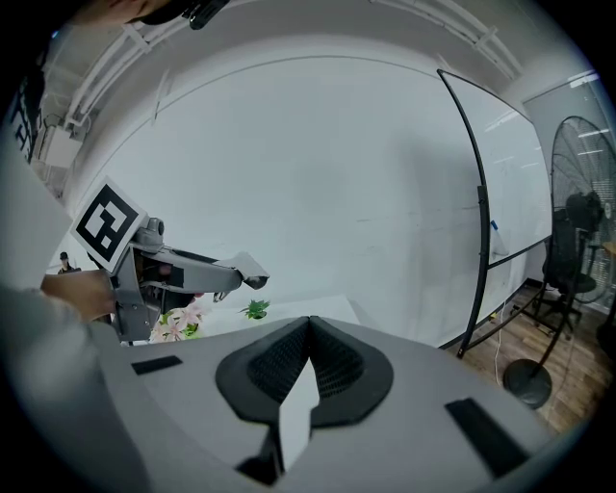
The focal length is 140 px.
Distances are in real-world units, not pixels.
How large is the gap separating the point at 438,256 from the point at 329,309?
0.71 metres

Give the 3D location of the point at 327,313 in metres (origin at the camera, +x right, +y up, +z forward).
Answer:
(0.066, -0.258, 0.507)

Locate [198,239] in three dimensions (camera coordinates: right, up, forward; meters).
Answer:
(-0.578, 0.025, 0.649)

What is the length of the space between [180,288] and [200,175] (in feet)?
2.56

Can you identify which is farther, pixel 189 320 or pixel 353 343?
pixel 189 320

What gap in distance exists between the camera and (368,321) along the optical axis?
2.322 feet

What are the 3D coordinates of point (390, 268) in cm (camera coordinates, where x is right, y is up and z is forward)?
(40.8, -12.3, 67.9)

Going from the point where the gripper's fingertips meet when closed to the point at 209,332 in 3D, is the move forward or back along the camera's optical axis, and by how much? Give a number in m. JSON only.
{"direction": "forward", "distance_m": 0.316}

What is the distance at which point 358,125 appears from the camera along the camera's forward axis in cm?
60.1

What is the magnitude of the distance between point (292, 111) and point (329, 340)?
0.90 meters

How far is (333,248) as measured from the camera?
0.66 meters

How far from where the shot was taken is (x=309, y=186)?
63.2cm

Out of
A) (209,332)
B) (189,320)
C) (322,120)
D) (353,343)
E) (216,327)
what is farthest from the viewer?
(322,120)

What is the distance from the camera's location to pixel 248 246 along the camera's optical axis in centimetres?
65.6

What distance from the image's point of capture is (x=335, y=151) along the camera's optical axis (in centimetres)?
61.6

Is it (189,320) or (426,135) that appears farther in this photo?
(426,135)

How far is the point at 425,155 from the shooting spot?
2.024 feet

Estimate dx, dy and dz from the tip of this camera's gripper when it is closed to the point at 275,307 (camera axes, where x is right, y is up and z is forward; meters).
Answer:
(-0.143, -0.226, 0.492)

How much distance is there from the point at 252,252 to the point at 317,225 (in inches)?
12.90

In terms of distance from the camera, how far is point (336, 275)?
26.61 inches

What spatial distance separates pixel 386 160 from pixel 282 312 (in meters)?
0.86

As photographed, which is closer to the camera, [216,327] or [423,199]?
[216,327]

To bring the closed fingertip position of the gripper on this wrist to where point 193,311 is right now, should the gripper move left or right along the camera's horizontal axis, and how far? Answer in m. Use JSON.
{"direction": "left", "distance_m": 0.321}

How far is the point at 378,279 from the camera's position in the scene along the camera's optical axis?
26.92 inches

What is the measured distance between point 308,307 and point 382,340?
54.2 cm

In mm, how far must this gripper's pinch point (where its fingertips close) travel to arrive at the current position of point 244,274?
89

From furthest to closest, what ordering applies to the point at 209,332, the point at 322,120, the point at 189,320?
1. the point at 322,120
2. the point at 209,332
3. the point at 189,320
